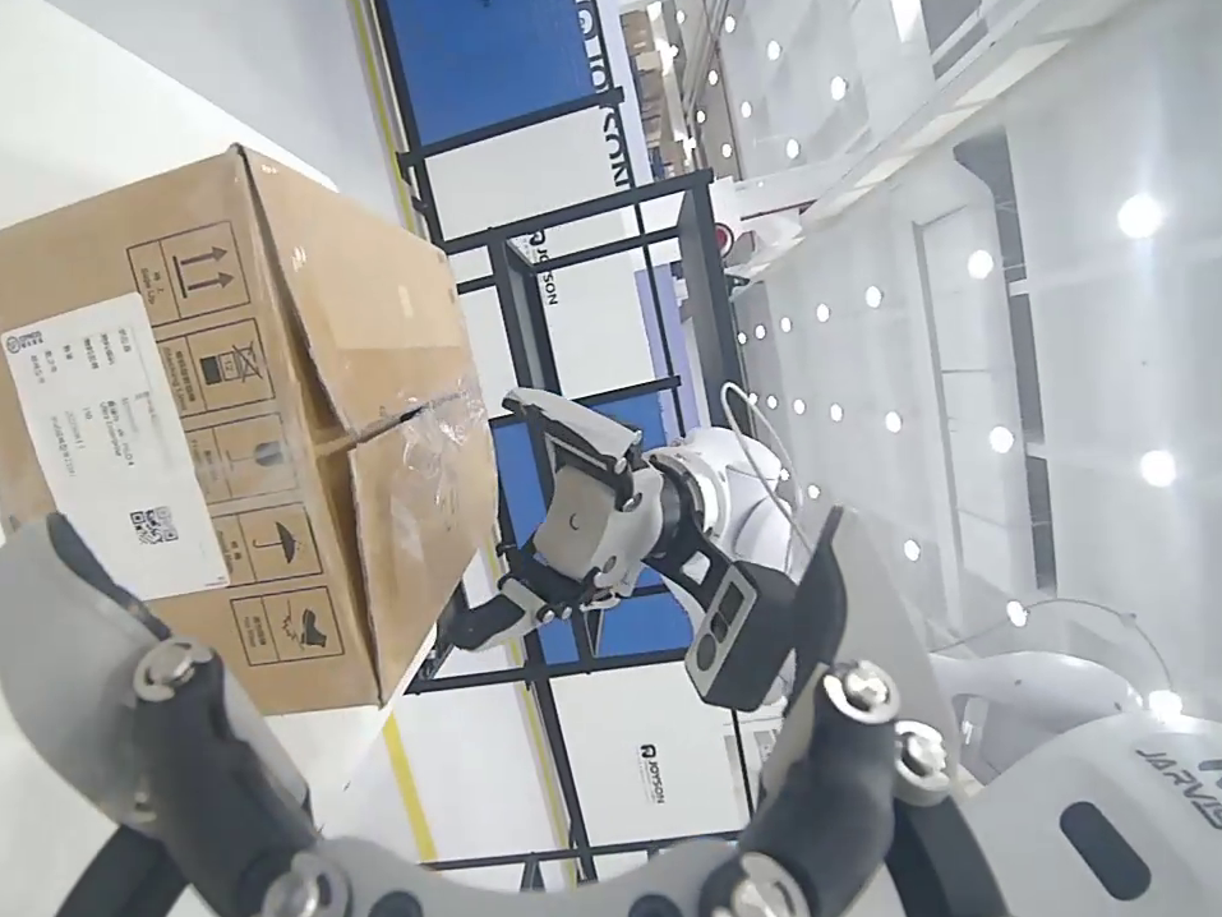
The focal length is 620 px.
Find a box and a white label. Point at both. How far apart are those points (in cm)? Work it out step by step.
Box: pixel (170, 406), depth ~ 24.6 cm
White label: pixel (113, 446), depth ~ 25.3 cm
Difference in the image plane ~ 3.3 cm
Depth difference = 25.3 - 24.6 = 0.7 cm
Distance = sqrt(difference in the image plane**2 + depth difference**2) = sqrt(3.3**2 + 0.7**2) = 3.4 cm
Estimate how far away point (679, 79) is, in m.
4.791
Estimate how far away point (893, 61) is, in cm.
405.8
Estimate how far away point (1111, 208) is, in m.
3.518
